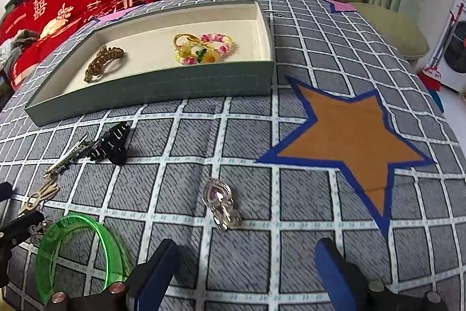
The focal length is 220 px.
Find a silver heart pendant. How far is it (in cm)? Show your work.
Position in the image: (221, 204)
Edge pixels: (206, 208), (233, 199)
Apparent size = sqrt((233 - 206)**2 + (208 - 199)**2) = 28 px
Real size ~ 1.7 cm
Depth = focal length * real size / apparent size = 220 * 1.7 / 28 = 13.4 cm
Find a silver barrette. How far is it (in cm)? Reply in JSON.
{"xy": [66, 159], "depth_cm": 14.9}
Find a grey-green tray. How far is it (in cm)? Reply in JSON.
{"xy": [150, 93], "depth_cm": 16.9}
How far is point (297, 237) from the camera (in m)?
0.123
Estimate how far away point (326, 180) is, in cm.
14.1
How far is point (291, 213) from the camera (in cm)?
13.1
